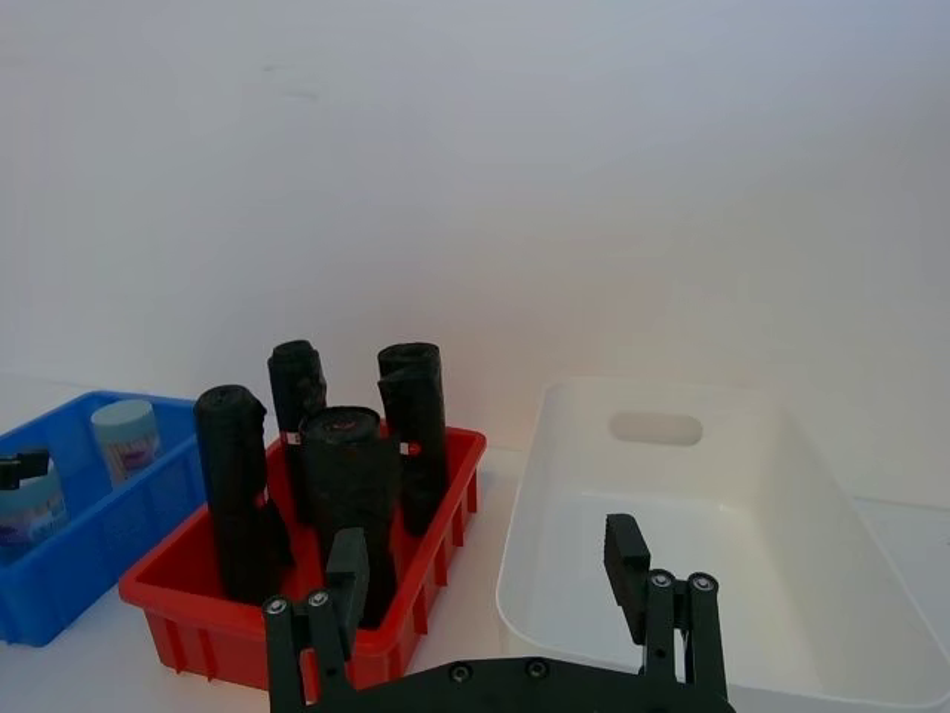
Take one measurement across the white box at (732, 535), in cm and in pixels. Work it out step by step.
Physical size ≈ 20.0 cm
Edges: (723, 646), (745, 390)
Apparent size = √((745 - 723)² + (646 - 390)²) = 257 px
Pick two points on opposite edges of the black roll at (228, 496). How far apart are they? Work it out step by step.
Physical size ≈ 3.6 cm
Edges: (208, 500), (265, 490)
Apparent size = √((265 - 208)² + (500 - 490)²) = 58 px
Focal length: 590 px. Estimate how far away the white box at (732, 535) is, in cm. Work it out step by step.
Distance = focal length × physical size / apparent size = 590 × 20.0 / 257 = 45.9 cm
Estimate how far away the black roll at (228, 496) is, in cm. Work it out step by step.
Distance = focal length × physical size / apparent size = 590 × 3.6 / 58 = 36.6 cm
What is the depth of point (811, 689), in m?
0.347
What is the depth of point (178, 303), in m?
0.675
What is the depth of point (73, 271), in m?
0.701
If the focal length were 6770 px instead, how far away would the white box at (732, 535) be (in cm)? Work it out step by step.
Distance = focal length × physical size / apparent size = 6770 × 20.0 / 257 = 526.8 cm
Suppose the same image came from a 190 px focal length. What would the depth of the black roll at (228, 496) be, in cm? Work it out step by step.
Distance = focal length × physical size / apparent size = 190 × 3.6 / 58 = 11.8 cm
